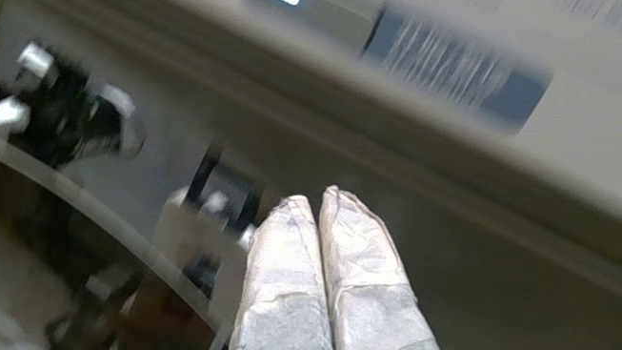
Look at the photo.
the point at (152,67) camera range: 6 in
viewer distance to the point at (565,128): 5 in
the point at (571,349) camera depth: 6 in
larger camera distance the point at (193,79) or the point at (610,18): The point at (193,79)
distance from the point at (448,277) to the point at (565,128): 2 in
